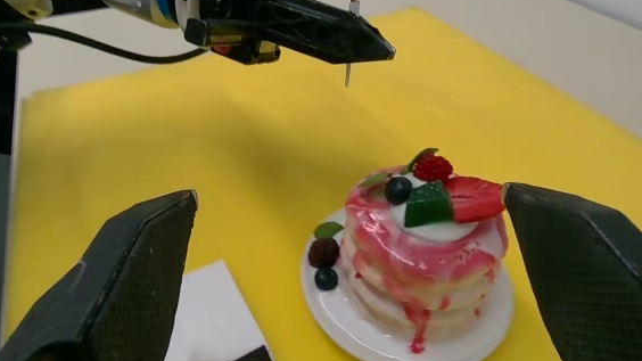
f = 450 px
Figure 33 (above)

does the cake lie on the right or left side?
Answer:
right
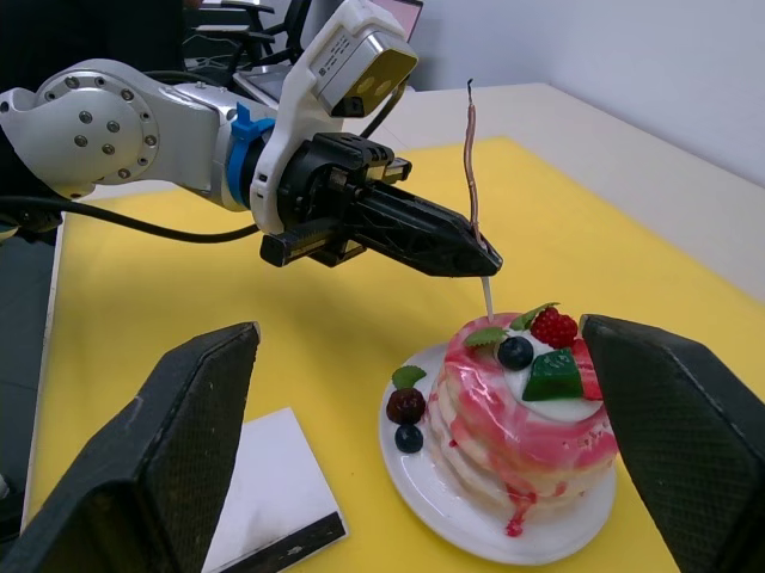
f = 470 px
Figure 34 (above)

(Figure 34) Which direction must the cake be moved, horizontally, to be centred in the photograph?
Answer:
left
